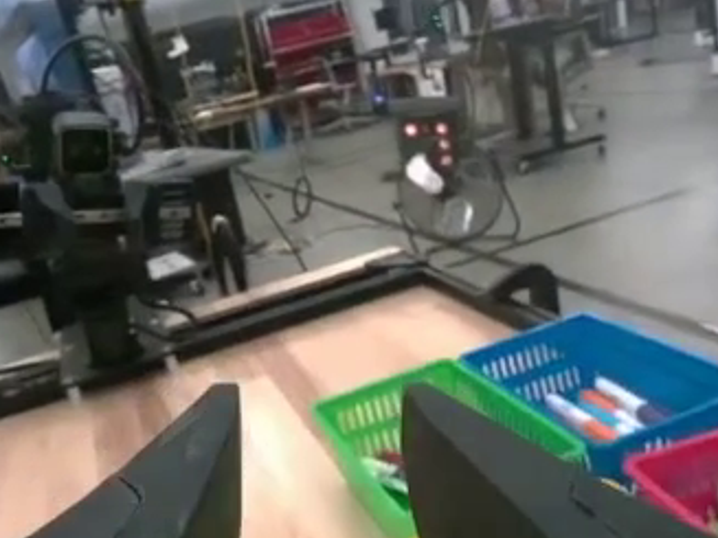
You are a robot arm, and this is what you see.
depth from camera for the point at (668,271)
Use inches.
114.4 inches
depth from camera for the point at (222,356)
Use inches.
29.6 inches
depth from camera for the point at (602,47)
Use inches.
201.3 inches
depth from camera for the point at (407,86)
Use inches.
195.0 inches
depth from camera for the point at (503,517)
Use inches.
2.9 inches
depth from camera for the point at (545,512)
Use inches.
2.7 inches
